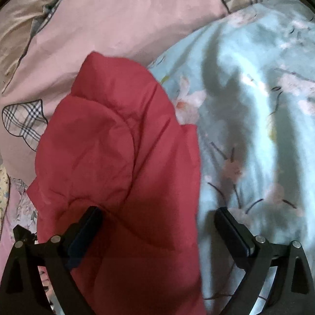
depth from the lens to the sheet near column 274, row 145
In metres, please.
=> 0.088 metres
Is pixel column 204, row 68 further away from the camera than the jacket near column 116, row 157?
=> yes
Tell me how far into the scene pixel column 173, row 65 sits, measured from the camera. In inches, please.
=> 7.2 inches
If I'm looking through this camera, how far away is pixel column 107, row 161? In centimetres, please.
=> 11.8 centimetres
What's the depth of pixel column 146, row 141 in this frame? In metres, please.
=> 0.115 metres
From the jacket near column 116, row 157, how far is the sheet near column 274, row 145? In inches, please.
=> 4.9 inches
